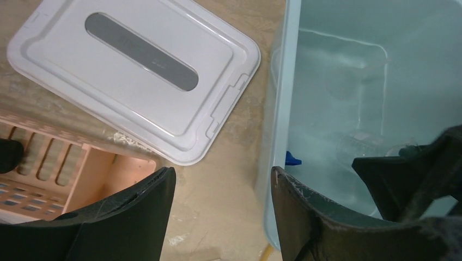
Along the direction of approach, how far does the teal bin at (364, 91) lie ahead of the tips? No need to be exact.
The teal bin is 22 cm ahead.
Tell me the distance between the camera and the white lid. No need to be exact.
Maybe 32 cm.
How far does the white lid sit to either side of the jaws? No need to be exact.
Should be 12 cm to the left.
I need to line up with the teal bin. How far sideways? No need to be exact.
Around 22 cm to the right.
